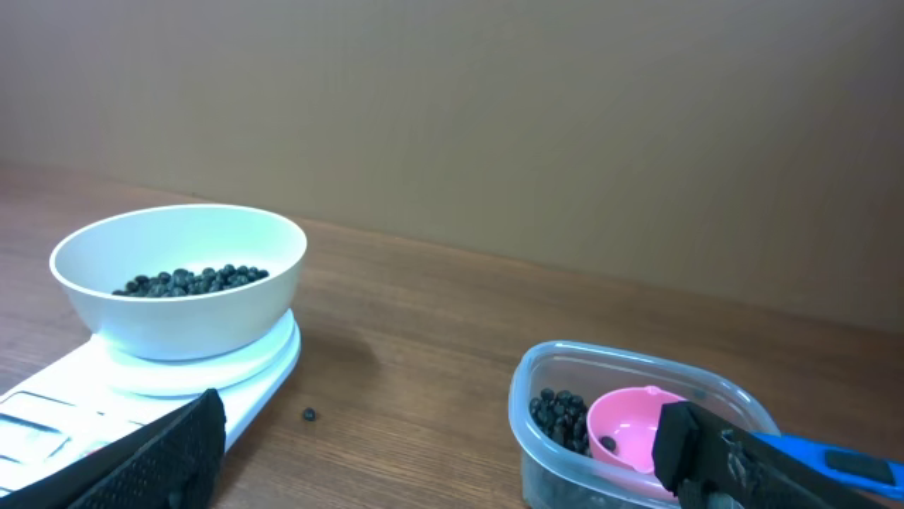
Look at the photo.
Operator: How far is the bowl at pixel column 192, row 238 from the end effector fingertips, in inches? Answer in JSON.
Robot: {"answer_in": 15.4}
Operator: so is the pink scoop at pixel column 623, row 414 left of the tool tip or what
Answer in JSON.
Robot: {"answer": false}
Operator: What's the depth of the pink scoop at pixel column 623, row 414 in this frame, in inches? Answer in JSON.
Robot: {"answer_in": 11.6}
